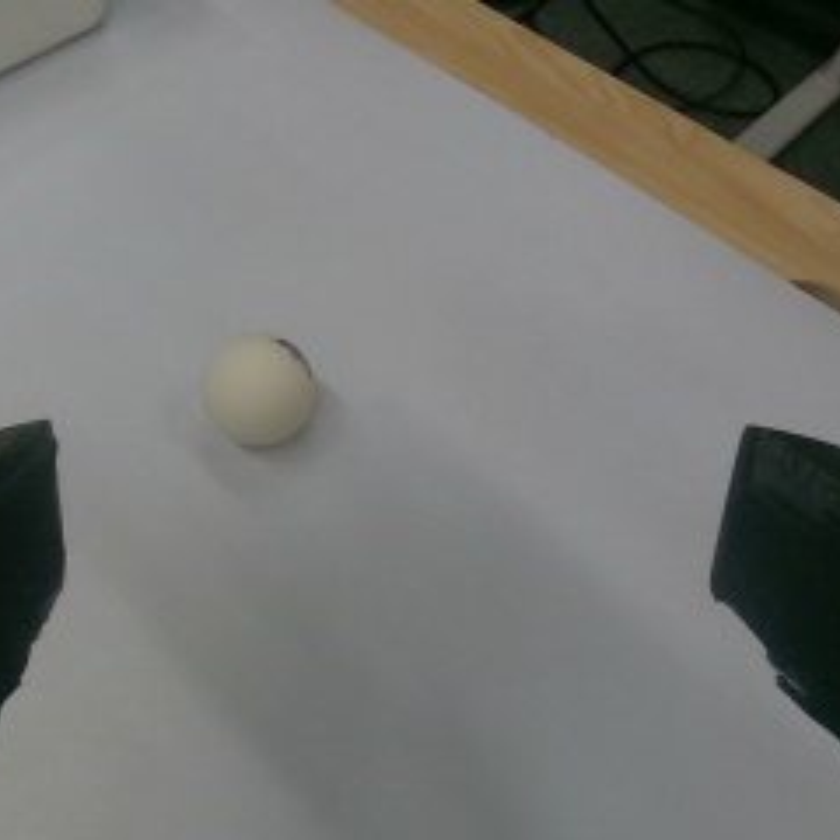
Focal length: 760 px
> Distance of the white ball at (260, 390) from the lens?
25.4 centimetres.
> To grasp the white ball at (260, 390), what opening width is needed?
3.8 centimetres.
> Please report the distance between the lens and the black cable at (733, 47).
148.0 centimetres.
